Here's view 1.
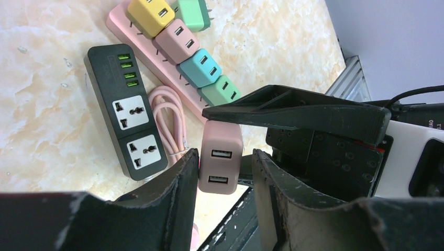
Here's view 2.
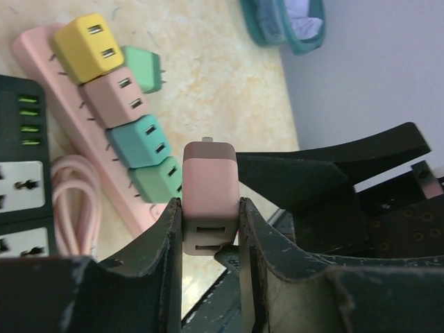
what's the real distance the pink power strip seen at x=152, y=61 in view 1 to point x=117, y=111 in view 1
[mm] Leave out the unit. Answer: 76
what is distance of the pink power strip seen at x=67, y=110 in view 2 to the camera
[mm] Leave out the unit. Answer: 239
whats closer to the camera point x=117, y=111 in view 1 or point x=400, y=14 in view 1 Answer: point x=117, y=111 in view 1
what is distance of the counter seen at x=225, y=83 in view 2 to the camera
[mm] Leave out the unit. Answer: 478
